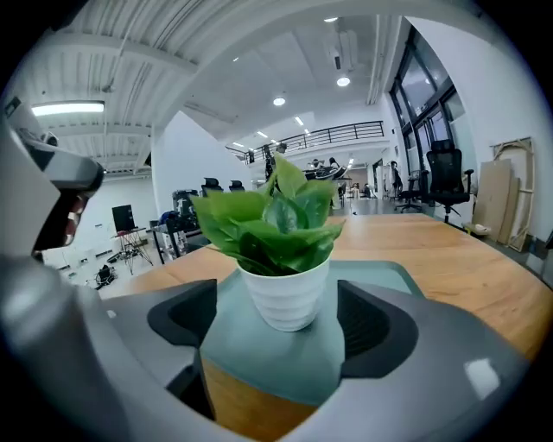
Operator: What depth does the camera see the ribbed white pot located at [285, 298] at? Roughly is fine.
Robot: Its depth is about 112 mm.
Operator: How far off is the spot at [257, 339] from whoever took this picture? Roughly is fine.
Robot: Roughly 125 mm.
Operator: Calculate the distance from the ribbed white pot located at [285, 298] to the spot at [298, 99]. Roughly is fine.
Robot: Close to 7295 mm.
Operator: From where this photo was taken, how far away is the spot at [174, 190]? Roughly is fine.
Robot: Depth: 2290 mm.
